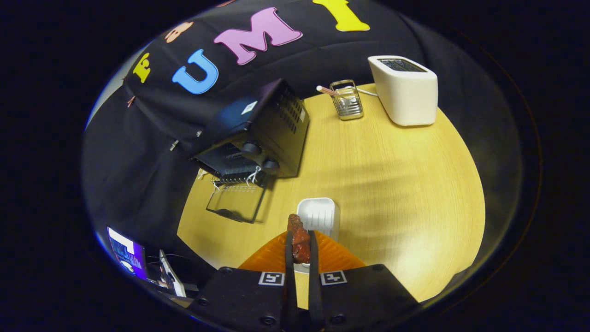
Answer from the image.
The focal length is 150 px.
<question>At what distance from the camera does the white pop-up toaster at 405,90 appear?</question>
<answer>17.5 centimeters.</answer>
<question>which is nearer, the black toaster oven at 258,133 or the spot at pixel 245,191</question>
<answer>The black toaster oven at 258,133.</answer>
<question>Need the closer of the wooden table at 392,184 and the spot at pixel 311,120 to the camera.</question>
<answer>The wooden table at 392,184.</answer>
<question>Please report the distance between the lens and the spot at pixel 380,145.</question>
<answer>29.3 centimeters.</answer>
<question>Identify whichever of the spot at pixel 404,178 and the spot at pixel 339,98 lies farther from the camera.</question>
<answer>The spot at pixel 339,98.</answer>
<question>What's the z-distance of the spot at pixel 388,155 from the camera?</question>
<answer>27.0 centimeters.</answer>
